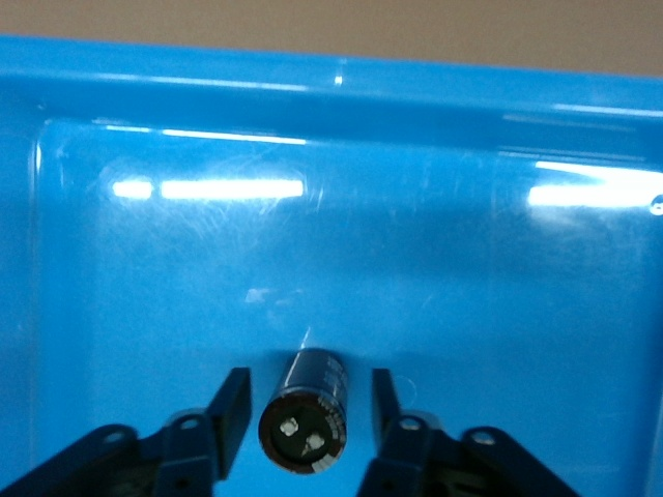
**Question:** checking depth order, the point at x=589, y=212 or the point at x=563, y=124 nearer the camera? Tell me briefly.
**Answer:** The closer one is the point at x=563, y=124.

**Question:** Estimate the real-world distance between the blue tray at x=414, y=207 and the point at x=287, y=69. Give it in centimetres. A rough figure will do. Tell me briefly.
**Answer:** Somewhere around 7 cm.

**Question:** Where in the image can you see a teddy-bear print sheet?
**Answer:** I don't see any teddy-bear print sheet in this image.

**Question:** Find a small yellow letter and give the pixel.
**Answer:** This image doesn't seem to have a small yellow letter in it.

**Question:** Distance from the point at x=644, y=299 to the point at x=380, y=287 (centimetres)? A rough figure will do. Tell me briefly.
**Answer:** Roughly 11 cm.

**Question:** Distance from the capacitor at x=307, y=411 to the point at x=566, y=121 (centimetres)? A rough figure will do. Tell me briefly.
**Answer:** Looks like 14 cm.

